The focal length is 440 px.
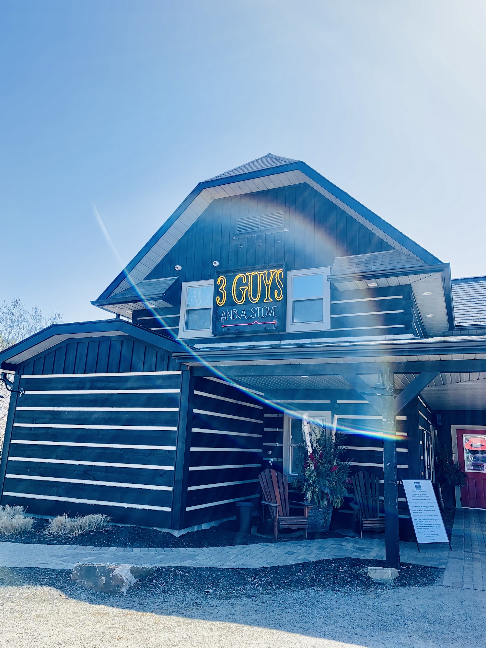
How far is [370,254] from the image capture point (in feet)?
32.0

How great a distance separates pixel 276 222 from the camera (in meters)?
11.0

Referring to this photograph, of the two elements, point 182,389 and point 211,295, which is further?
point 211,295

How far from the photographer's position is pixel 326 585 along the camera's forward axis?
5590 mm

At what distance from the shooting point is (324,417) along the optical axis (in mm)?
10367

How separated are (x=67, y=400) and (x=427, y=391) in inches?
330

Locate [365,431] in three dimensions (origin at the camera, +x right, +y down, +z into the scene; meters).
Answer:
(2.74, 2.40, 9.90)

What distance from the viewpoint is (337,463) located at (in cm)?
927

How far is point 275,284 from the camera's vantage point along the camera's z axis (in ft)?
33.9

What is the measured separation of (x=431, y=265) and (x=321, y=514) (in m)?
5.42

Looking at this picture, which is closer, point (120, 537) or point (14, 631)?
point (14, 631)

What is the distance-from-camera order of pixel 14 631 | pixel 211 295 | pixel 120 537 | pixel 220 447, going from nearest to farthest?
pixel 14 631 → pixel 120 537 → pixel 220 447 → pixel 211 295

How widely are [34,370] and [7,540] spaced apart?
3.77m

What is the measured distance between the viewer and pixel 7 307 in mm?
39938

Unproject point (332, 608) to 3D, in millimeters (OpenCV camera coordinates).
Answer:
(962, 3055, 4773)

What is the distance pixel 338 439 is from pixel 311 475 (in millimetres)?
1139

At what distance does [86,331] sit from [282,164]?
599cm

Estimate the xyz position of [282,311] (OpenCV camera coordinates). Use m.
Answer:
(0.88, -0.28, 10.03)

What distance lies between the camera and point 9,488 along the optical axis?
961 cm

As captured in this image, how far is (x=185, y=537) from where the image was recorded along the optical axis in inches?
307

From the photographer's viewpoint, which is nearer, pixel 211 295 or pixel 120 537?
pixel 120 537

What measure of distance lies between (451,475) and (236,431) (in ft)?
25.9

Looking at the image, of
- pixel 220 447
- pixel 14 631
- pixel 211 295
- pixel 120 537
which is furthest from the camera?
pixel 211 295
